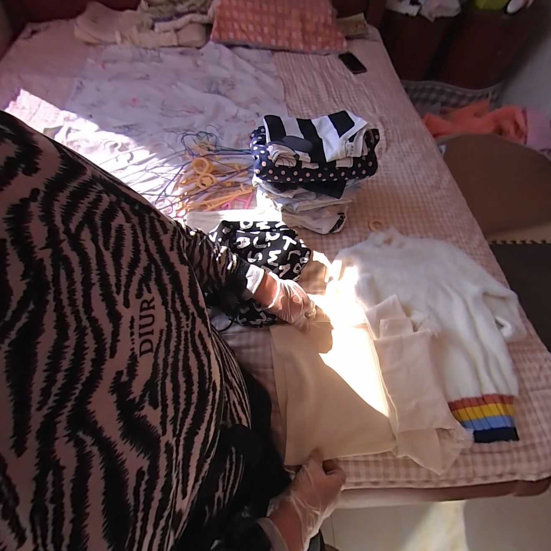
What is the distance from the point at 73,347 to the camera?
160mm

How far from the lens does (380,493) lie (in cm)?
55.7

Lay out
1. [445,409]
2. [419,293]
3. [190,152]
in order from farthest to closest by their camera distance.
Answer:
[190,152] > [419,293] > [445,409]

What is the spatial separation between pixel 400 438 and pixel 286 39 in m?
1.55

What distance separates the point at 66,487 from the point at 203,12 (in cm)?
162.0

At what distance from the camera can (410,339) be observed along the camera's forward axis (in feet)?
1.57

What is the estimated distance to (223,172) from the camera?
730 mm

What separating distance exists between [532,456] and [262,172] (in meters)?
0.77

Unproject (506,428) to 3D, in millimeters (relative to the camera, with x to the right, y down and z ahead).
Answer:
(411, 271, 416)

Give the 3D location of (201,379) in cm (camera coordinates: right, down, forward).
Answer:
(-6.9, 9.7, 21.8)

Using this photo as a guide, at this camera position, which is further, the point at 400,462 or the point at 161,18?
the point at 161,18

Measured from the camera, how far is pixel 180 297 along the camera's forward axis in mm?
232

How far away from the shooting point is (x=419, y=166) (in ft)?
2.62

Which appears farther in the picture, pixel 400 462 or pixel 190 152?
pixel 190 152

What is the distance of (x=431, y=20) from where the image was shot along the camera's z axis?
125.6 cm

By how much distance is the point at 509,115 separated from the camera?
4.751 feet

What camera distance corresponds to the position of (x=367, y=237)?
63.8cm

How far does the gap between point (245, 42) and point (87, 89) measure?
0.71m

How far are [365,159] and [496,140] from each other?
1.39 metres

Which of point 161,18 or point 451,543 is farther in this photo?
point 161,18

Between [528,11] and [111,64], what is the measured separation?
213.3 cm

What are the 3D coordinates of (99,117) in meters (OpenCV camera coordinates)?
(-0.647, -0.584, 0.863)

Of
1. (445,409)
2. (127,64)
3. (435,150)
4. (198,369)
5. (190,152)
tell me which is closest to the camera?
(198,369)
